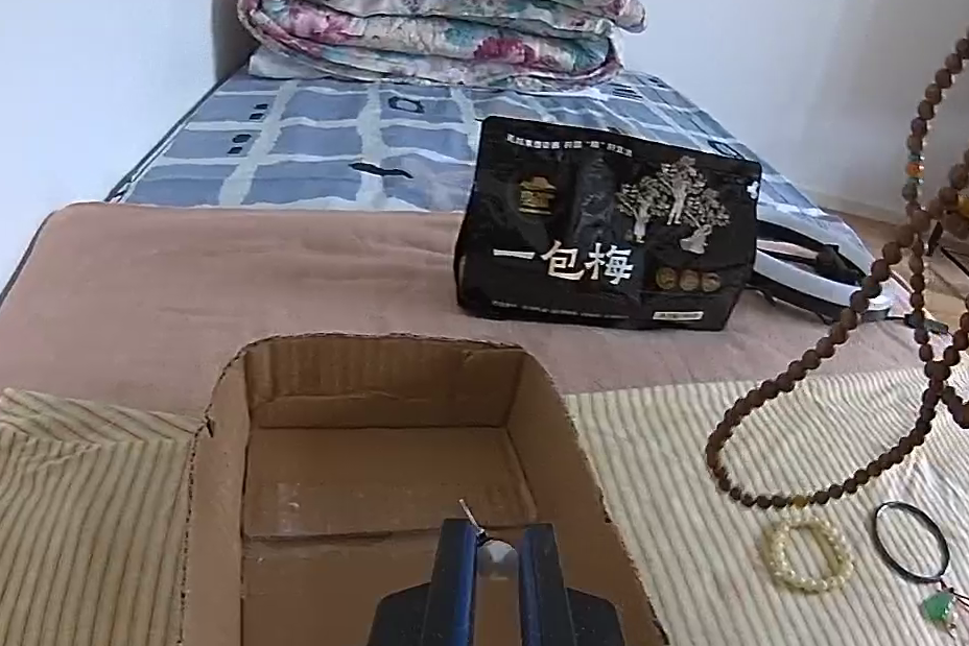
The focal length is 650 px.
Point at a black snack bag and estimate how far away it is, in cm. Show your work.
Pixel: (605, 240)
Edge pixels: (596, 324), (617, 133)
Apparent size = √((617 − 596)² + (324 − 133)²) = 192 px
Actual size ≈ 14.9 cm
Distance = focal length × actual size ÷ apparent size = 650 × 14.9 ÷ 192 = 50.4 cm
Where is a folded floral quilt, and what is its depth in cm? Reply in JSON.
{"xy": [439, 0], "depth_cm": 100.2}
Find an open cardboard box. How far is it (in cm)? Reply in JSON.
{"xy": [218, 511], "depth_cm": 27.0}
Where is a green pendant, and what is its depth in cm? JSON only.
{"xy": [936, 607], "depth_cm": 32.0}
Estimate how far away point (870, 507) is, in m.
0.382
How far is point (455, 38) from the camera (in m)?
1.047
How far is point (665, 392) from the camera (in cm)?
44.1
